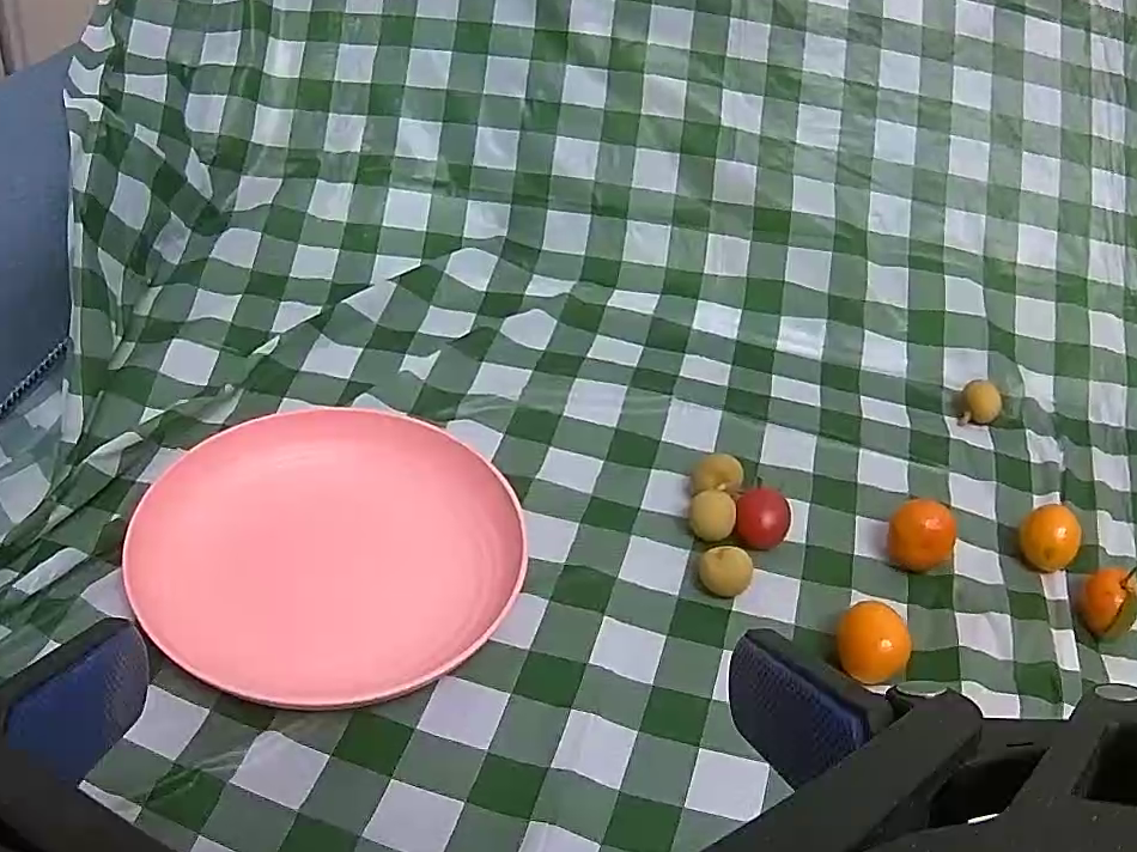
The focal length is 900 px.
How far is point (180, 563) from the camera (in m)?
0.435
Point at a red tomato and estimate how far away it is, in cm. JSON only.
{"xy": [764, 507], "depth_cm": 44.9}
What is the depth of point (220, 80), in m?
0.654
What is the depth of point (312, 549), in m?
0.454
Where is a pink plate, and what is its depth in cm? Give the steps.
Location: (318, 557)
Opposite edges: (123, 558), (526, 558)
Apparent size = 526 − 123 = 403 px
Physical size ≈ 19.8 cm
Depth = focal length × physical size ÷ apparent size = 900 × 19.8 ÷ 403 = 44.2 cm
